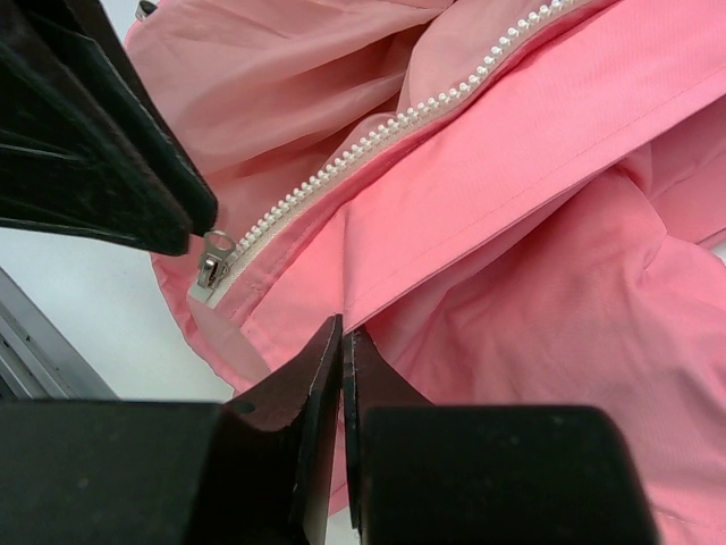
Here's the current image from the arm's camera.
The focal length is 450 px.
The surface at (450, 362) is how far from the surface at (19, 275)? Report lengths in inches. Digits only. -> 17.0
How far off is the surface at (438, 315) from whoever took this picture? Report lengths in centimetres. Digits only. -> 17.0
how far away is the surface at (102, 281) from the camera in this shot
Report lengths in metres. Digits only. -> 0.364
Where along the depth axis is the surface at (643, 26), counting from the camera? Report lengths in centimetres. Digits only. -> 12.6
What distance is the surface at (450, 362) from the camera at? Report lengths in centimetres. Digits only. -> 16.7
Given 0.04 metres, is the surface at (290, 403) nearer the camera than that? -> No.
